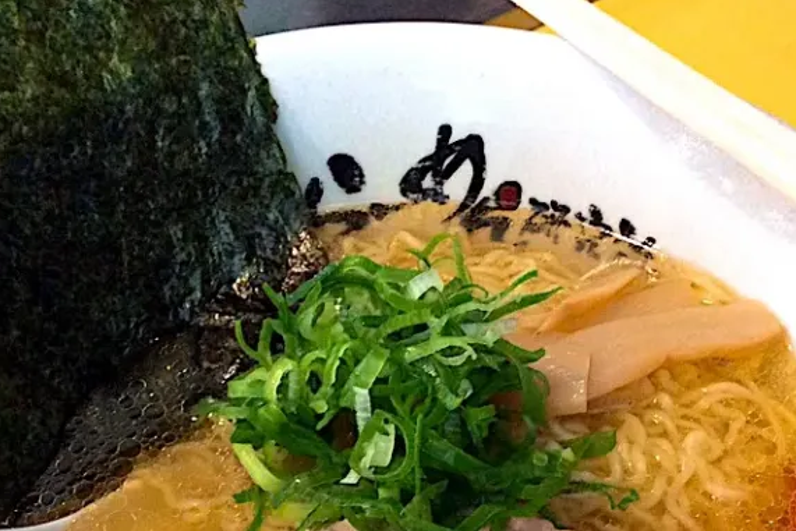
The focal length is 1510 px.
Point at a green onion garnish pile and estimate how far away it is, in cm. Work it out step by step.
Position in the image: (400, 418)
Edge pixels: (241, 343), (622, 506)
Size in pixels = √((622 − 241)² + (506 − 343)²) = 414 px
Physical size ≈ 7.6 cm
Depth = focal length × physical size / size in pixels = 1510 × 7.6 / 414 = 27.7 cm
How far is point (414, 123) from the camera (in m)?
0.32
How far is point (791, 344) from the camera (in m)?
0.30
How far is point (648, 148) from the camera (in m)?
0.31
